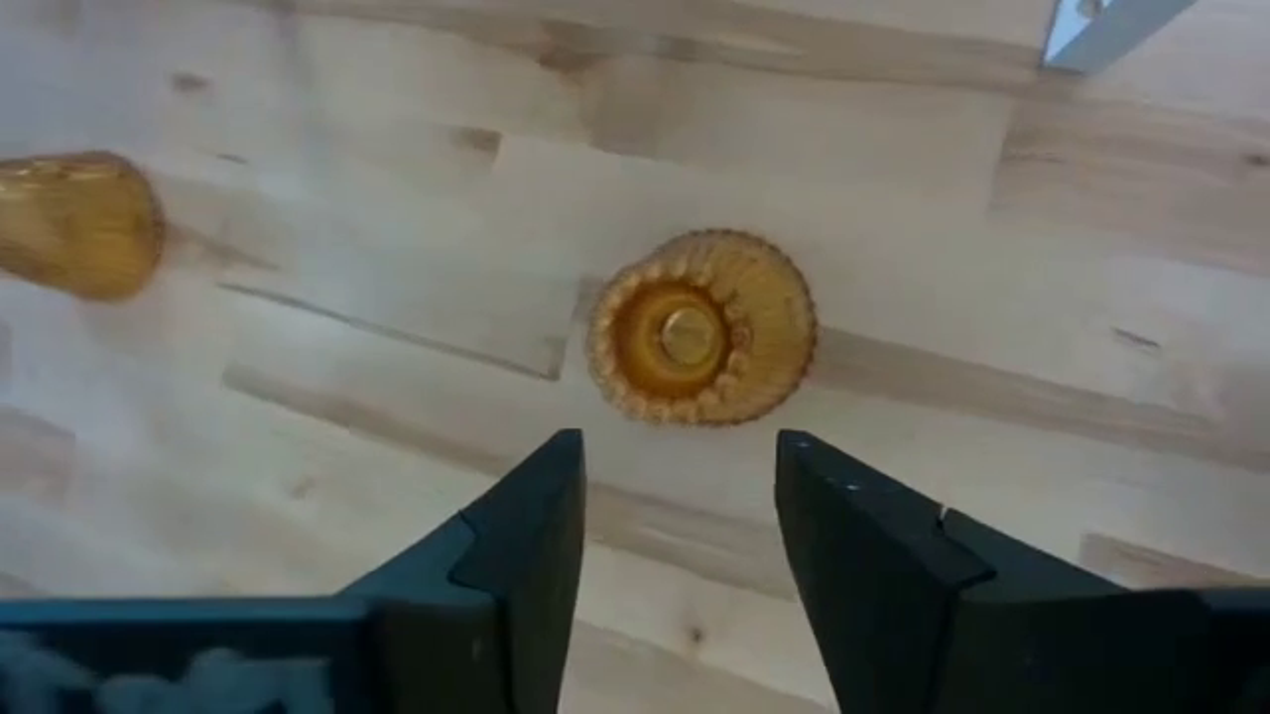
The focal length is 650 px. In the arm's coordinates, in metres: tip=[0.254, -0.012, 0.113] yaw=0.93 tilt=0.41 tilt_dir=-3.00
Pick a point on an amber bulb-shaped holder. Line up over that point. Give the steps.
Amber bulb-shaped holder: at (82, 227)
Spot straight below the gripper: (768, 383)
Gap right in the picture ≈ -0.285 m
Gap up in the picture ≈ 0.061 m
Picture right, in the arm's axes = (cos(yaw), sin(yaw)) = (cos(0.93), sin(0.93)) = (0.598, 0.802)
Picture up, in the arm's axes = (-sin(yaw), cos(yaw)) = (-0.802, 0.598)
Move = gap right × picture right + gap up × picture up = -0.285 × (0.598, 0.802) + 0.061 × (-0.802, 0.598) = (-0.219, -0.192) m
Goal = tip + move = (0.254, -0.012) + (-0.219, -0.192) = (0.035, -0.204) m
Length of the move = √((-0.219)² + (-0.192)²) = 0.291 m
Lined up already (within 0.02 m)? 0.291 ≥ 0.02, so no
